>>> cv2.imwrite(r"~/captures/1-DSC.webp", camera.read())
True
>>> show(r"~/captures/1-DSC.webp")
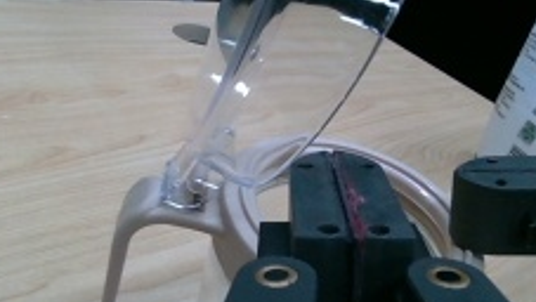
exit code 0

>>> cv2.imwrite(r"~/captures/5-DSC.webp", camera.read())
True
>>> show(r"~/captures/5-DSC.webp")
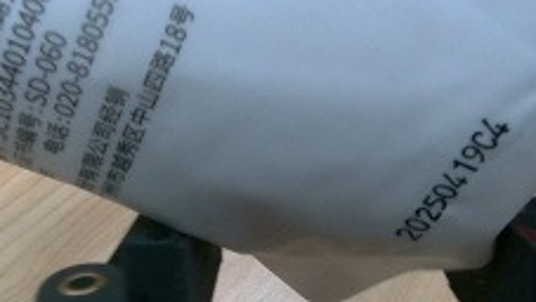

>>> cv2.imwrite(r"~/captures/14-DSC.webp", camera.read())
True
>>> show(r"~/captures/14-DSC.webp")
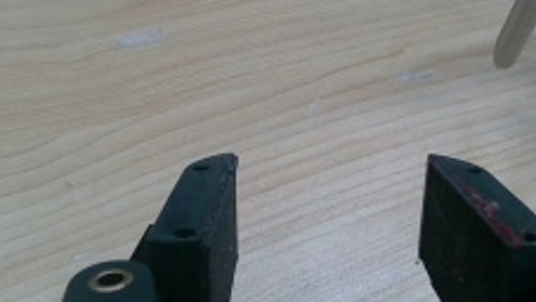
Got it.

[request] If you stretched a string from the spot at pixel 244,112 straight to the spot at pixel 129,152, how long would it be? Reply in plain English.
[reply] Just about 4.7 centimetres.
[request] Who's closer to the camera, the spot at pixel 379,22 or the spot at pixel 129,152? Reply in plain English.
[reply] The spot at pixel 129,152, by the look of it.
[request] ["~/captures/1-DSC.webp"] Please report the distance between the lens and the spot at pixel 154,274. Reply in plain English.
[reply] Estimated at 23.2 centimetres.
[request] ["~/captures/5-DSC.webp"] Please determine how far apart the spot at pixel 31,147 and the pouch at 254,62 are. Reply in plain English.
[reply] That's roughly 3.5 centimetres.
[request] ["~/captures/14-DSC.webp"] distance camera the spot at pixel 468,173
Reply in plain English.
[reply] It's about 9.2 centimetres away.
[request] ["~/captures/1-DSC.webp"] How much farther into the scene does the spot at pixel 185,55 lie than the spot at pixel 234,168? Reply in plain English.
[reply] About 31.9 centimetres.
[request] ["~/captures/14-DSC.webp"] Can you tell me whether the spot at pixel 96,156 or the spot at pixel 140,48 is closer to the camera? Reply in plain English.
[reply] The nearer one is the spot at pixel 96,156.
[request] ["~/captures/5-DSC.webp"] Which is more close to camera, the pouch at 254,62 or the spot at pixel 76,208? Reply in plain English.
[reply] The pouch at 254,62 is closest.
